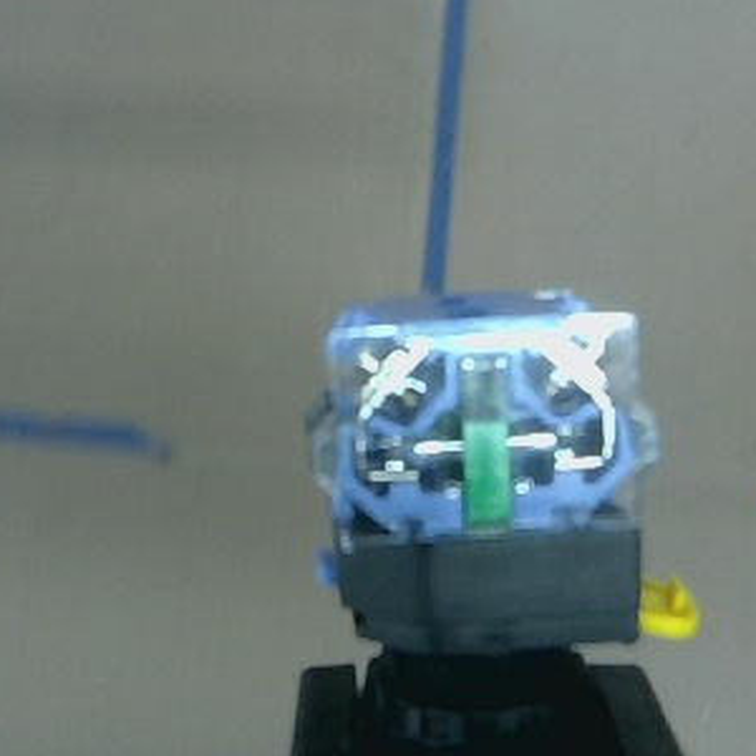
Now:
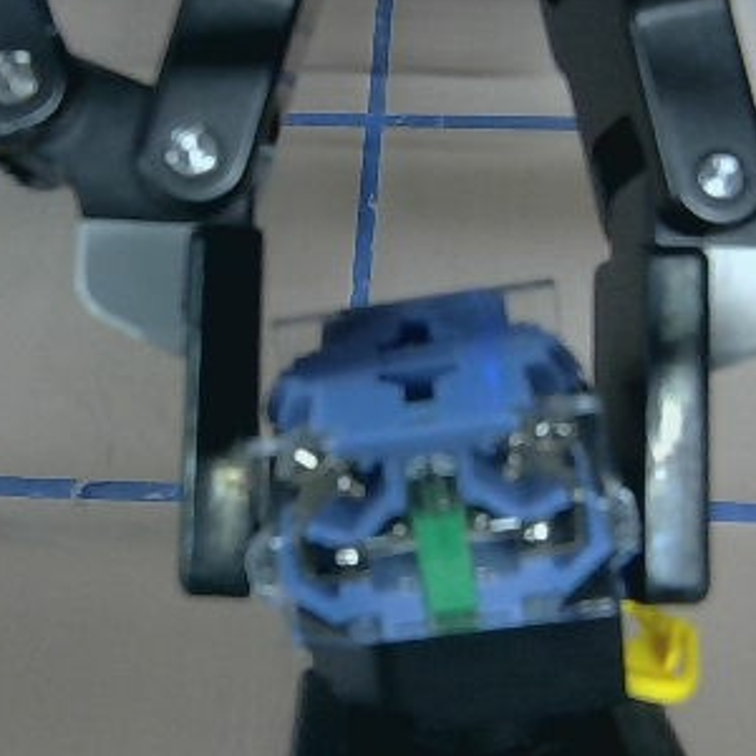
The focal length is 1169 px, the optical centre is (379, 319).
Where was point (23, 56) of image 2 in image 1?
moved
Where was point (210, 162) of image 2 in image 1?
moved
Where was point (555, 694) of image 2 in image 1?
moved
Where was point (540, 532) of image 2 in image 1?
moved
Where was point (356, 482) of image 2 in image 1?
moved
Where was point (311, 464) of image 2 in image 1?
moved
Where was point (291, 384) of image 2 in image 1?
moved
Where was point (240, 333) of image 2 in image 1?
moved
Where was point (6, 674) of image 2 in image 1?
[112, 99]
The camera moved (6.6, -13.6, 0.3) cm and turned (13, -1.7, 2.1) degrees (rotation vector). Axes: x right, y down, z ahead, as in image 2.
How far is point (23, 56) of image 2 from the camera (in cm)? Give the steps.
In image 1: it moved, so can't triangulate
Estimated depth ≈ 12.3 cm
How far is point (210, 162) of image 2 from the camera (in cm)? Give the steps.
In image 1: it moved, so can't triangulate
Estimated depth ≈ 12.5 cm
